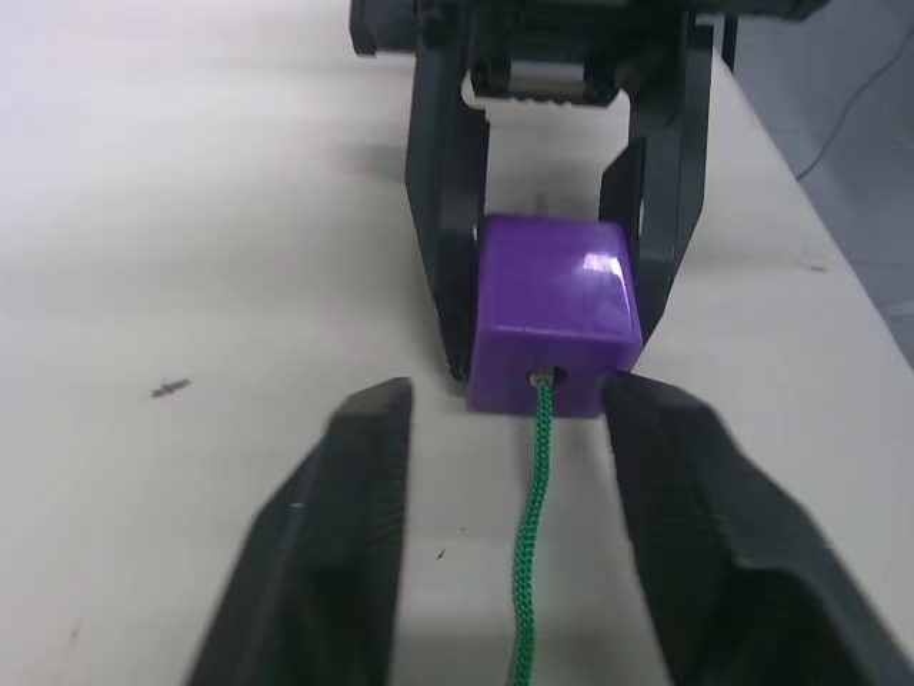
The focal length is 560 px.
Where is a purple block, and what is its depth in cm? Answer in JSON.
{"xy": [557, 292], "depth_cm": 10.1}
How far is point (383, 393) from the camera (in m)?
0.08
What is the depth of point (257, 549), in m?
0.06
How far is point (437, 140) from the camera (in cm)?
10.7
